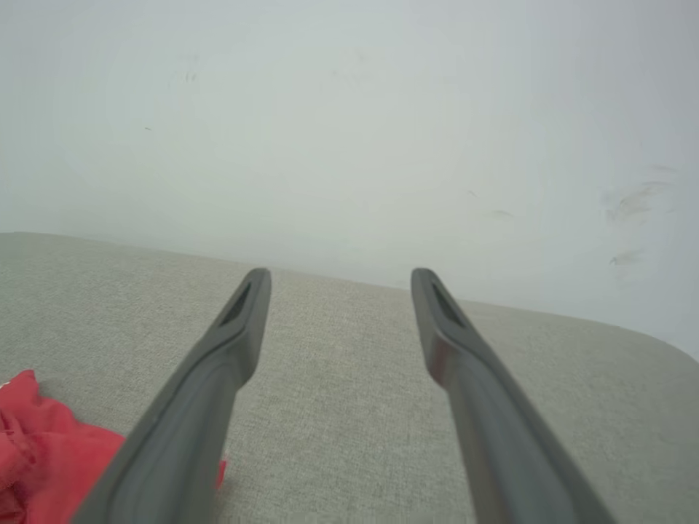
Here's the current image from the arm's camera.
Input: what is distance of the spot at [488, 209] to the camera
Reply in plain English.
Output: Estimated at 59.7 centimeters.
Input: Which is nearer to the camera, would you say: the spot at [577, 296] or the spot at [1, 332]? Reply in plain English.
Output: The spot at [1, 332] sits closer.
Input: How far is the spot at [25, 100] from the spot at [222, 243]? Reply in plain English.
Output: Straight line: 52.4 centimeters.
